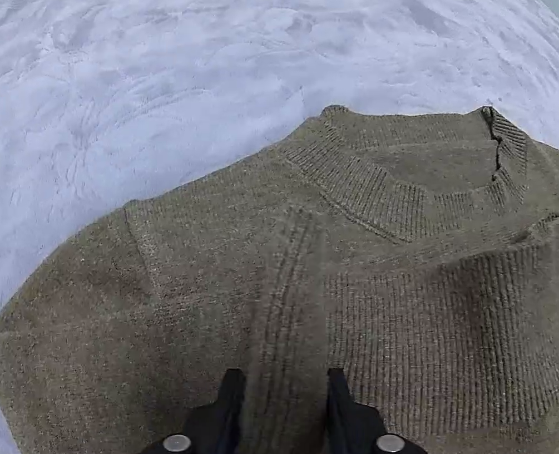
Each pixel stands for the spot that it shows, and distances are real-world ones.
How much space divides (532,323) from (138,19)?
0.286m

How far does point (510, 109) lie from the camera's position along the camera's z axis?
222mm

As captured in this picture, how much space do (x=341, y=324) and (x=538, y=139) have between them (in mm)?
242

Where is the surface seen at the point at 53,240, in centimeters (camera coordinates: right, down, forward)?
(-10.2, 0.2, 13.1)

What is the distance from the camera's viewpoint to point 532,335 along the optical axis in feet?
0.357

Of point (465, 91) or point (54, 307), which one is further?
point (465, 91)

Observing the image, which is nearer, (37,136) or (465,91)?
(37,136)

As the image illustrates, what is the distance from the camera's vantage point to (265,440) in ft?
0.300

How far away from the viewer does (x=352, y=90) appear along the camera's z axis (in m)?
0.191

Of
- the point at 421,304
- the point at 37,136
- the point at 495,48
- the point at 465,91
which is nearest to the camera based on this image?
the point at 421,304

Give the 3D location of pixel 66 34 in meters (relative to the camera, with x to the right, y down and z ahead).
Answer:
(-0.147, -0.145, 0.179)

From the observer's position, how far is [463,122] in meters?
0.195

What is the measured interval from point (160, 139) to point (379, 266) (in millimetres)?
119

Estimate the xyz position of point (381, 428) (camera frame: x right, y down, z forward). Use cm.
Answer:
(2.8, 5.3, 7.7)

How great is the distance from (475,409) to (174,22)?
10.88 inches

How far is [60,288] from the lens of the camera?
0.119 meters

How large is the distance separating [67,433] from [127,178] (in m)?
0.114

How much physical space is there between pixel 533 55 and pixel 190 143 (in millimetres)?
386

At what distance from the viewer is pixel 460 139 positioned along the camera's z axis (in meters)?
0.188

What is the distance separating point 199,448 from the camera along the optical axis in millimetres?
70

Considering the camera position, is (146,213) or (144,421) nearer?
(144,421)

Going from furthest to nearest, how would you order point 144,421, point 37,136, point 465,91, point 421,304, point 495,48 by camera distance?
point 495,48
point 465,91
point 37,136
point 421,304
point 144,421

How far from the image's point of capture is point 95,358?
0.107 metres
